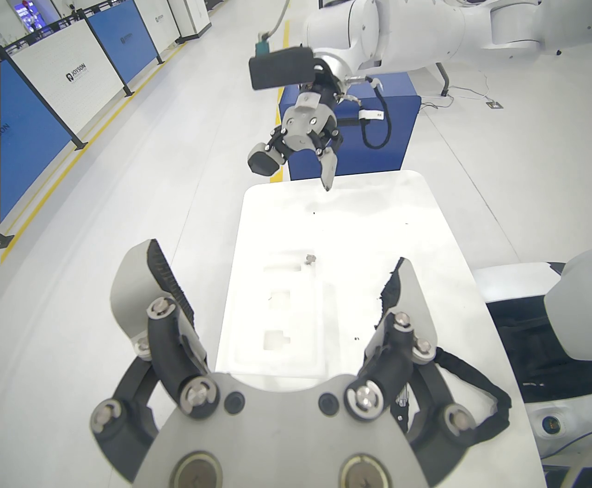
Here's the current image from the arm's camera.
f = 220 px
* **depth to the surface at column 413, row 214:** 62 centimetres
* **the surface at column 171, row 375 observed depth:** 7 centimetres
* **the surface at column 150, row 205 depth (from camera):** 177 centimetres
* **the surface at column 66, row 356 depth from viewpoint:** 118 centimetres
